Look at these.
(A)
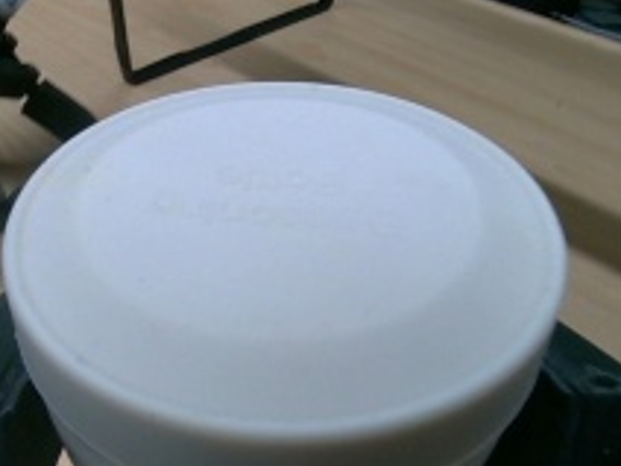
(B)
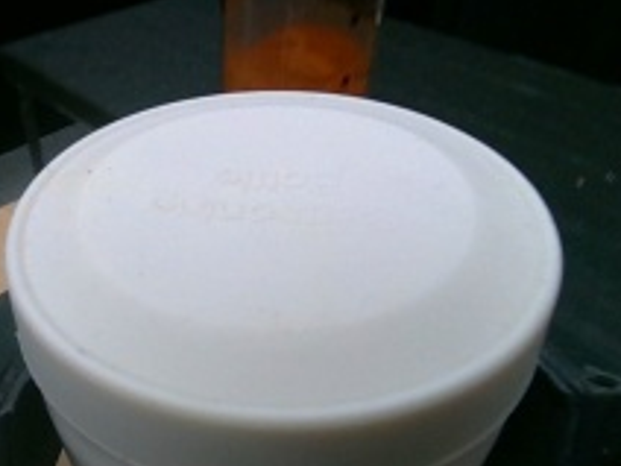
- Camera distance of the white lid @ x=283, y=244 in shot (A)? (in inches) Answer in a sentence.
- The distance between the lens and the white lid @ x=283, y=244 in shot (A) is 2.6 in.
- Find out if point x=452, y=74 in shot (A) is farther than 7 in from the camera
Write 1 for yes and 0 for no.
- 1
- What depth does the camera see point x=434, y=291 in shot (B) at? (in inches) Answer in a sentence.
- Judging by eye, point x=434, y=291 in shot (B) is 2.5 in from the camera.
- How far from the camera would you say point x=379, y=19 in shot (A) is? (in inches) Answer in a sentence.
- Point x=379, y=19 in shot (A) lies at roughly 20.1 in from the camera.
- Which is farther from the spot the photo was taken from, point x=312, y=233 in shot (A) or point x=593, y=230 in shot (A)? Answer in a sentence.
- Measured from the camera, the farther of point x=312, y=233 in shot (A) and point x=593, y=230 in shot (A) is point x=593, y=230 in shot (A).
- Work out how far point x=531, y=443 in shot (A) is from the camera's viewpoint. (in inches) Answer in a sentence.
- The z-distance from the camera to point x=531, y=443 in shot (A) is 3.2 in.
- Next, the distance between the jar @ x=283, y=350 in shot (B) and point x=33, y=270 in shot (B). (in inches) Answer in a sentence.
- The distance from the jar @ x=283, y=350 in shot (B) to point x=33, y=270 in shot (B) is 1.0 in.
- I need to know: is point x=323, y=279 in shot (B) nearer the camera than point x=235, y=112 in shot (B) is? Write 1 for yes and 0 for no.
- 1
